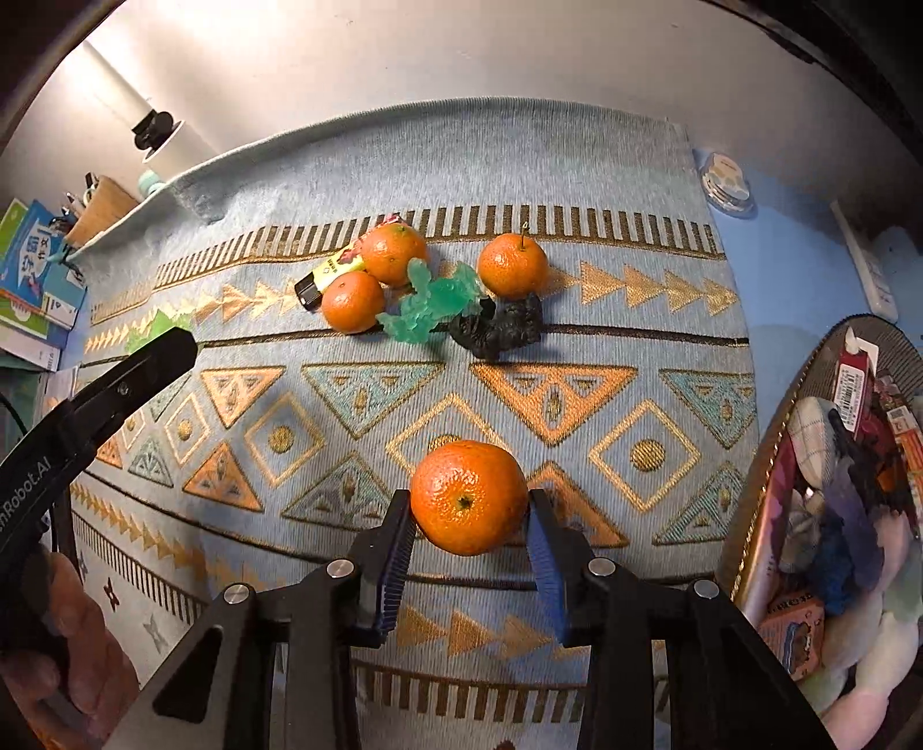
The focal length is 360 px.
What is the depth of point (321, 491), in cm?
17.9
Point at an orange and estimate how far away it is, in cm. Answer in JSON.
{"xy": [469, 493], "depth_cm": 10.4}
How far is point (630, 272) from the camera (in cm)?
17.7
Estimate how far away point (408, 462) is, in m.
0.175
